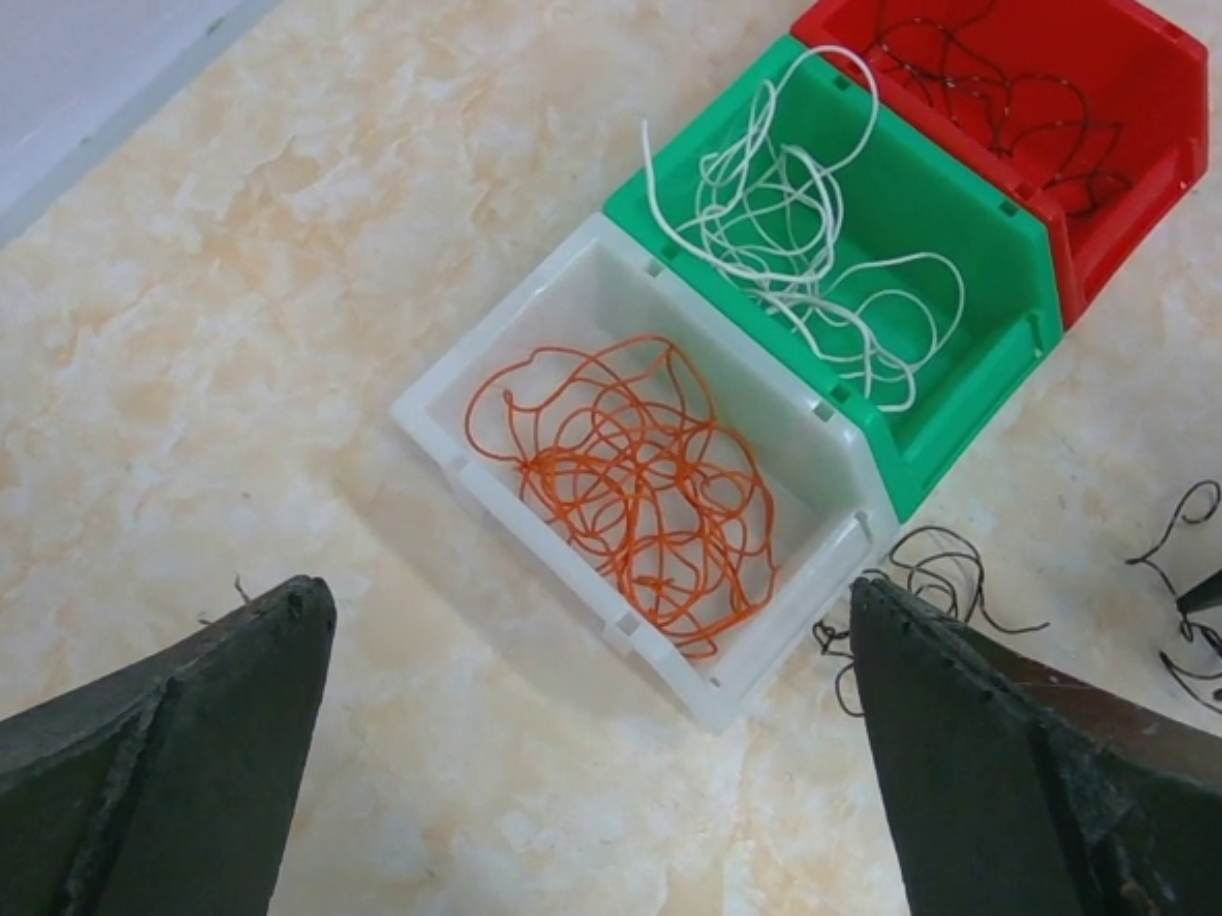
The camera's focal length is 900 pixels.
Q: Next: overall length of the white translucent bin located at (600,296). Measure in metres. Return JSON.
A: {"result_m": 0.182}
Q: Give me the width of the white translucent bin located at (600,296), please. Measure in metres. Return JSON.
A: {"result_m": 0.120}
